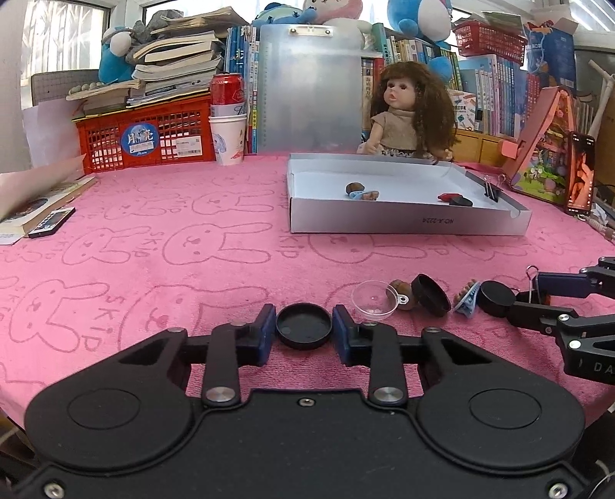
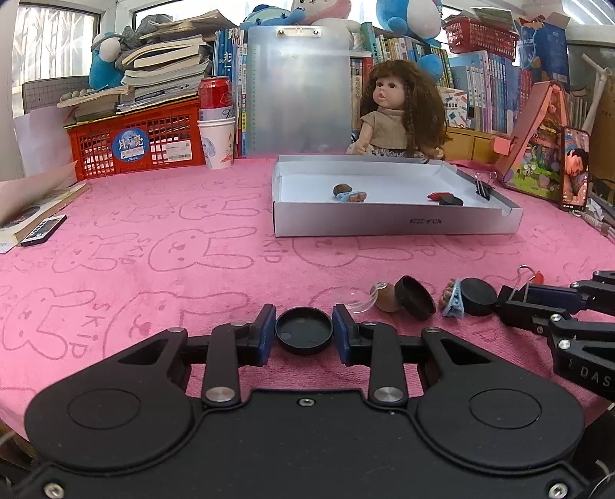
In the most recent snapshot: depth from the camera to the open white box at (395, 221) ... 11 inches
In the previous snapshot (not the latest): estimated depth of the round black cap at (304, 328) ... 6 inches
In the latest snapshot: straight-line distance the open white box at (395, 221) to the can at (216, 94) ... 16 inches
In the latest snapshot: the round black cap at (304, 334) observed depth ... 6 inches
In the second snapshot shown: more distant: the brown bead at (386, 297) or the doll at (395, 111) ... the doll
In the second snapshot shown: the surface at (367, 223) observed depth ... 11 inches
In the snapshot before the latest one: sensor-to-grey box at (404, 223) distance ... 11 inches
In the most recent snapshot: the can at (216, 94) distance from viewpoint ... 18 inches
